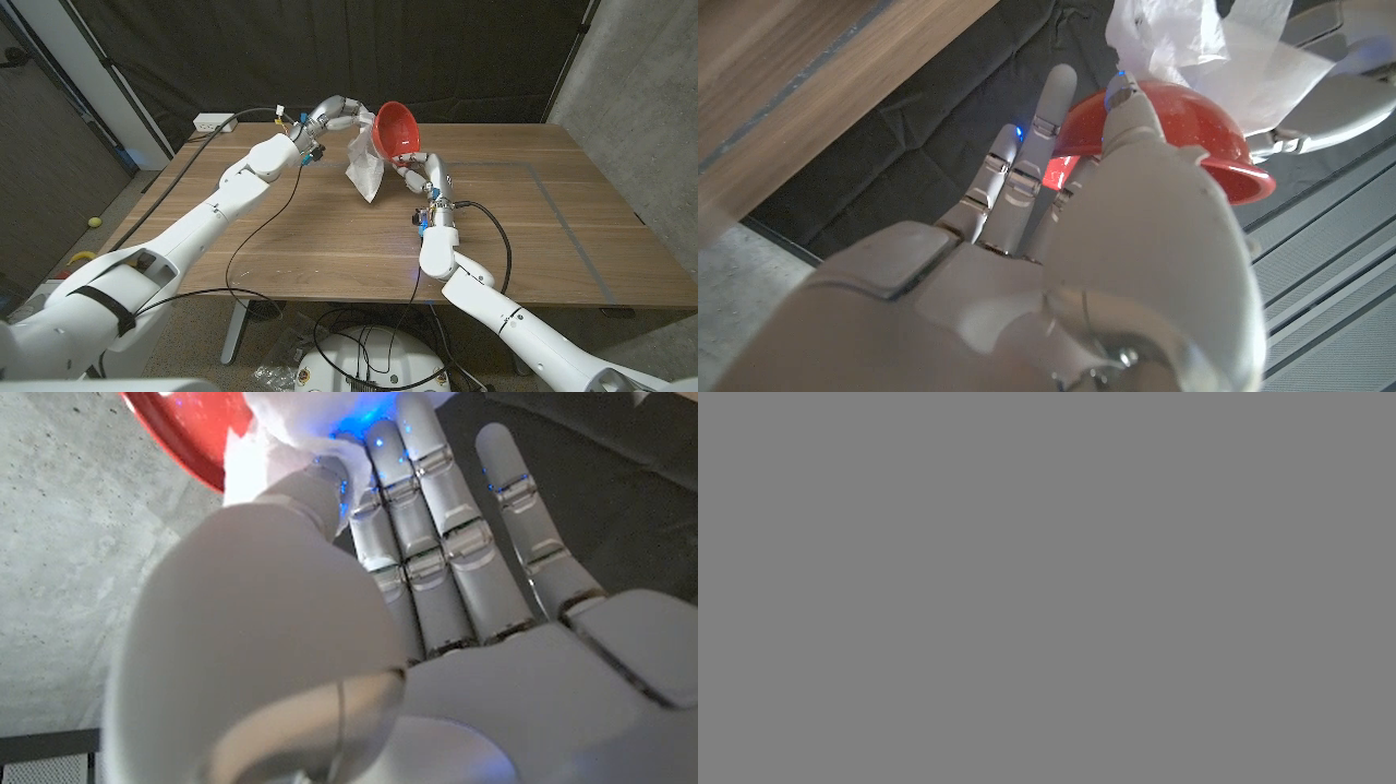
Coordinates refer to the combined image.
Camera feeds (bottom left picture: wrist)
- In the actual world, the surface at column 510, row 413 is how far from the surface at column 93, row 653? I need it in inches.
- Straight line: 48.1 in.
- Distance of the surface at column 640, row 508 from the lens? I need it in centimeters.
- Approximately 34.9 cm.
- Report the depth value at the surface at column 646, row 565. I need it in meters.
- Somewhere near 0.338 m.
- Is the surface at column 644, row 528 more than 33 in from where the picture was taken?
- No.
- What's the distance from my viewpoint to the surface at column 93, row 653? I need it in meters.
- Somewhere near 1.136 m.
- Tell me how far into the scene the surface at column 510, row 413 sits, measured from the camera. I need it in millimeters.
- Estimated at 494 mm.
